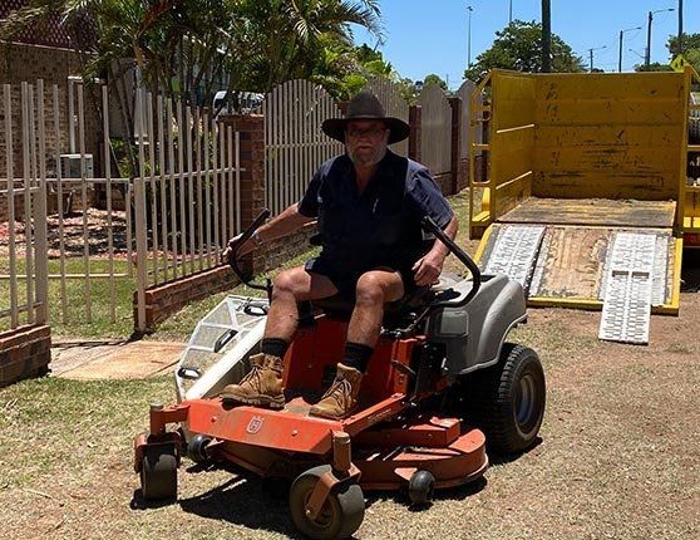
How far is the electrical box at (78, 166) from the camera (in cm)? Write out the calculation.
Edge pixels: (60, 166), (93, 166)
Physical size ≈ 36.4 cm
Size in pixels = 93 - 60 = 33 px
Focal length ≈ 1010 px
Depth = focal length · physical size / size in pixels = 1010 · 36.4 / 33 = 1114.1 cm
